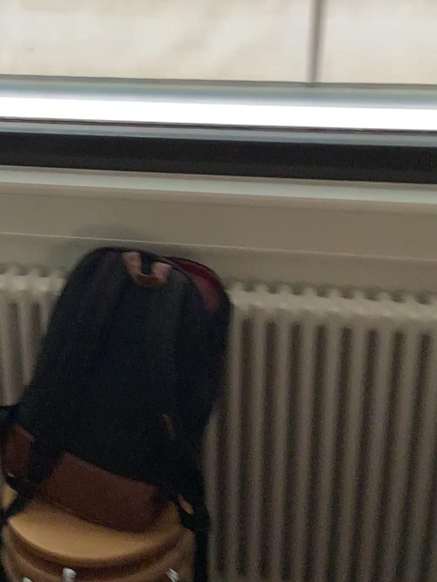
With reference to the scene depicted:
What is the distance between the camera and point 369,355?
1.64m

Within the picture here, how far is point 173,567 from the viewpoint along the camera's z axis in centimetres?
157

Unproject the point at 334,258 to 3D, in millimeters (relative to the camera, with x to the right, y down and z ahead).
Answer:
(216, -62, 1582)

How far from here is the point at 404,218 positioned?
151 cm

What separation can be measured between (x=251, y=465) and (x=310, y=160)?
66 cm

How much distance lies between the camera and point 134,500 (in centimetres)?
141

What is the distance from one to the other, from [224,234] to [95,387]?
0.38 metres

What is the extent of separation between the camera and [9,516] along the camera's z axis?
148 centimetres

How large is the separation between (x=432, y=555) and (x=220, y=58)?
1.12 meters

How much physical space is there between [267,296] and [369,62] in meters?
0.53

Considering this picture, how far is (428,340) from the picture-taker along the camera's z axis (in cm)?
160

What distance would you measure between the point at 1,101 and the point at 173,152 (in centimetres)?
40

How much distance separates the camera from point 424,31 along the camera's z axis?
5.40 feet

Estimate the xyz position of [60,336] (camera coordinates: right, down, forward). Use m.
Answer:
(-0.27, 0.08, 1.42)

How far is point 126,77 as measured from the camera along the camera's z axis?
5.75 feet

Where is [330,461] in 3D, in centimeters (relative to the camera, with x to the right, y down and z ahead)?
(22, 34, 175)

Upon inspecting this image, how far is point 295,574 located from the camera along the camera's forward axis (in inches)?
73.5
